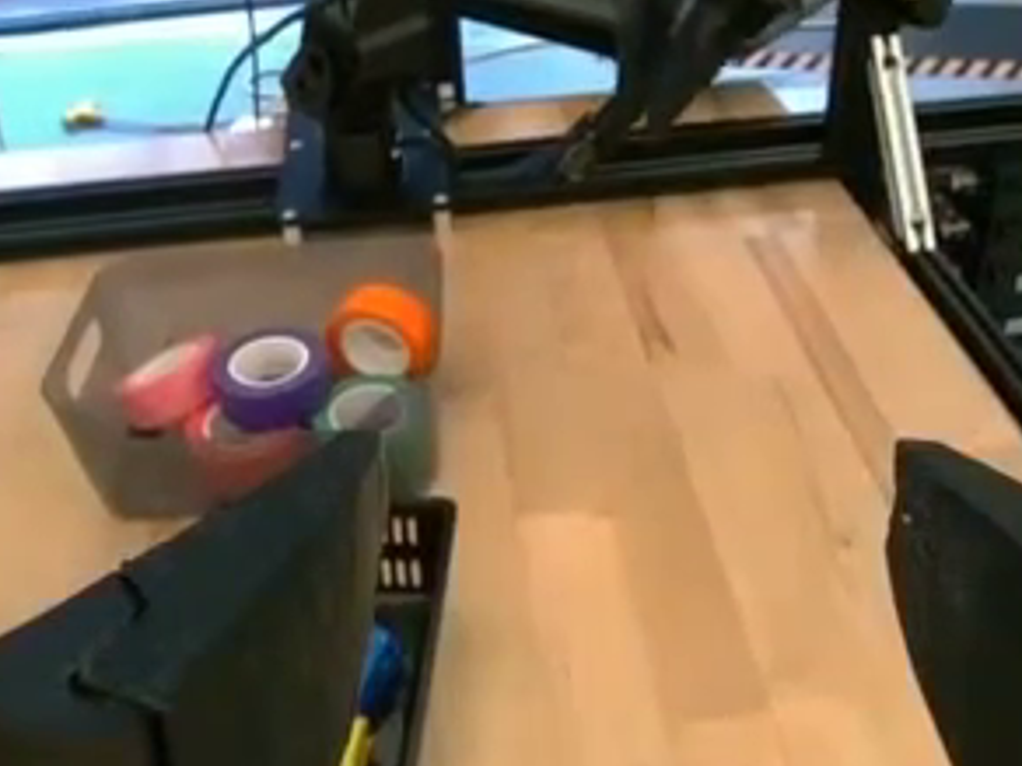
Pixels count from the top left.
In this photo, of the purple roll at (271, 369) and the black basket at (418, 536), the more distant one is the purple roll.
A grasp on the purple roll at (271, 369) requires a jaw opening of about 6 centimetres.
The green roll at (379, 403) sits 62 centimetres from the camera.
